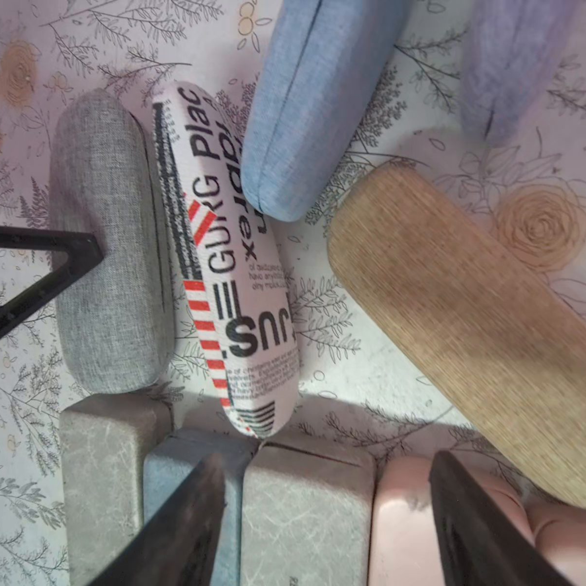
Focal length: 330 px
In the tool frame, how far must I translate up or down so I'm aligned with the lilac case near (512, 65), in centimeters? It's 10.2 cm up.
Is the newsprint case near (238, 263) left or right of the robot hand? My answer: left.
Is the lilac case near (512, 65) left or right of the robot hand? My answer: right.
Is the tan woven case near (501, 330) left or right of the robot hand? My answer: right.
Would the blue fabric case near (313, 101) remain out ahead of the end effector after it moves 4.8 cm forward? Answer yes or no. yes
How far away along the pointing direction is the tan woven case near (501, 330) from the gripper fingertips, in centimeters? 5.5 cm ahead.
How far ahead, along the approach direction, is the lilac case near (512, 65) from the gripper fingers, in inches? It's 2.7 in.
